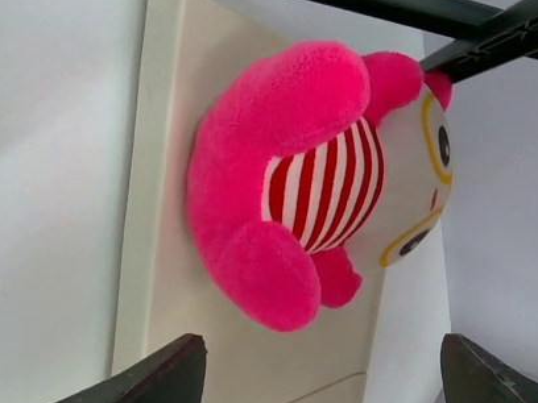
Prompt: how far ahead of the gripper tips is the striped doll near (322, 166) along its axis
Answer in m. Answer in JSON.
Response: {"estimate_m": 0.097}

